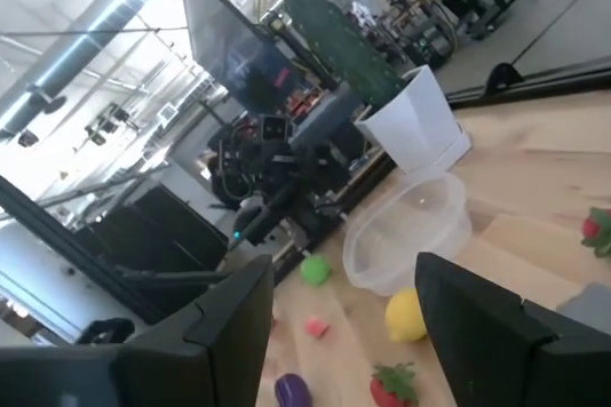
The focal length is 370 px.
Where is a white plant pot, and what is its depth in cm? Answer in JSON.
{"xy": [414, 128], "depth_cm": 54.9}
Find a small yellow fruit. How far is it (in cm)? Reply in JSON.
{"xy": [404, 322], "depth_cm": 34.5}
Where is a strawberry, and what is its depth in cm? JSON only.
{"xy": [391, 389], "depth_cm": 30.1}
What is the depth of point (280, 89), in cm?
116.9
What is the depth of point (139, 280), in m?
0.745
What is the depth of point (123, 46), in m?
4.271
